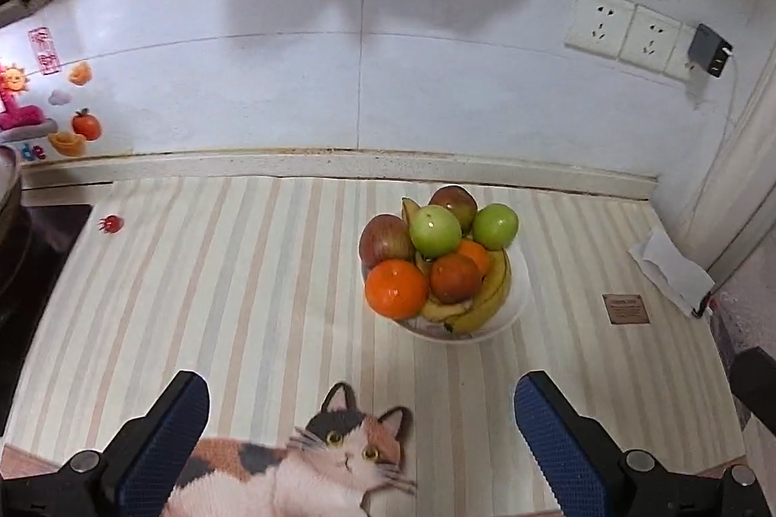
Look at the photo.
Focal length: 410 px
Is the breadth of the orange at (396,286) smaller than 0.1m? yep
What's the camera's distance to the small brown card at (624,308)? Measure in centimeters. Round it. 49
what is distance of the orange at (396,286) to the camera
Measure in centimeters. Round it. 41
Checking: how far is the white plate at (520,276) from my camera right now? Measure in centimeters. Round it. 48
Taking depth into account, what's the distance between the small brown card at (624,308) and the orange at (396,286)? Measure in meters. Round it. 0.34
